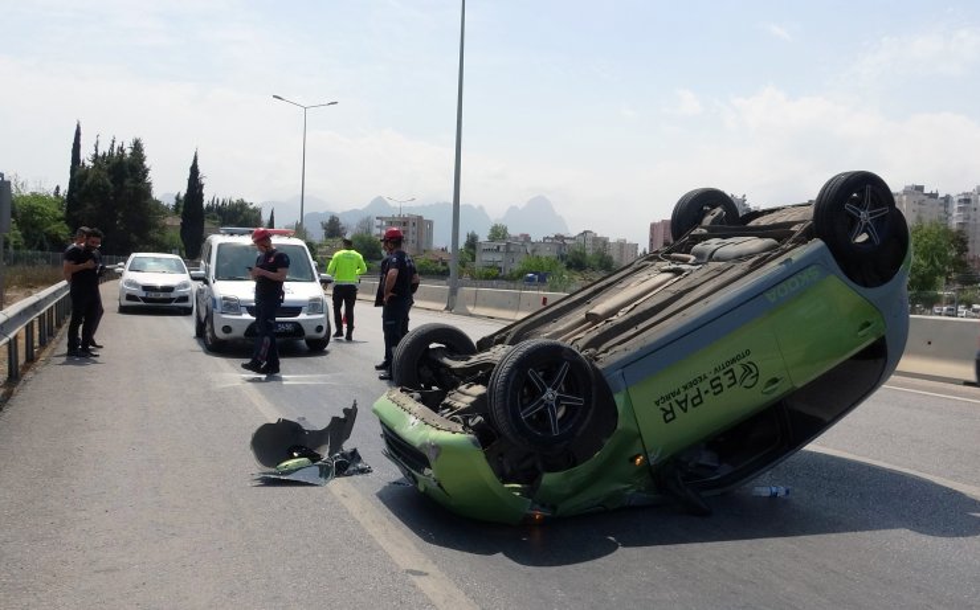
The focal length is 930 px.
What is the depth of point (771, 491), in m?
5.988
